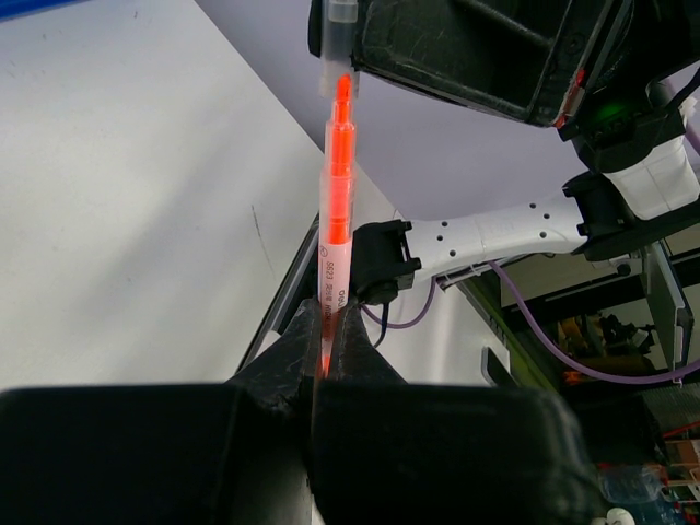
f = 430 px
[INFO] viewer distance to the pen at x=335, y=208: 0.123 metres
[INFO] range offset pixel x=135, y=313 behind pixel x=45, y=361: 0.065 metres
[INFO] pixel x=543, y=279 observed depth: 3.547 metres
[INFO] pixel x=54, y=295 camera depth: 0.337 metres
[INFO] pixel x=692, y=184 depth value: 0.376 metres
